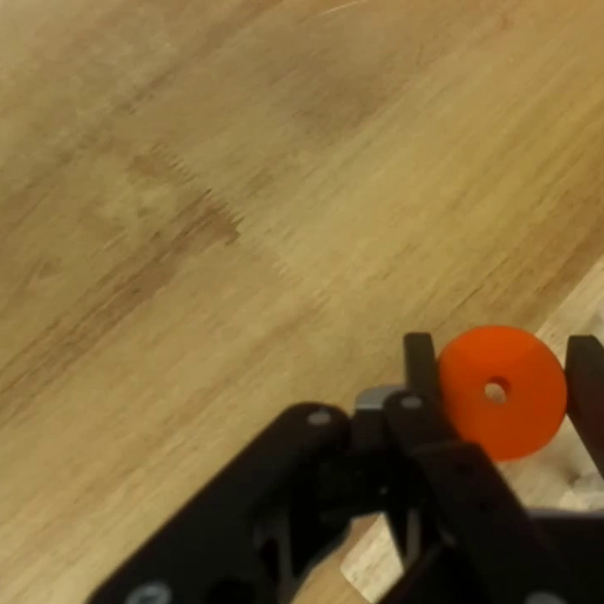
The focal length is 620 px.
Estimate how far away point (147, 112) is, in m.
0.26
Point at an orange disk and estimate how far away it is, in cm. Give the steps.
Location: (511, 427)
Endpoints: (490, 326), (519, 458)
Size in the image = sqrt((519 - 490)^2 + (458 - 326)^2) = 135 px
Actual size: about 3.7 cm
Distance from the camera = focal length * actual size / size in the image = 620 * 3.7 / 135 = 17.0 cm
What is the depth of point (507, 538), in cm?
8.0
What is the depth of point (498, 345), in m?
0.17
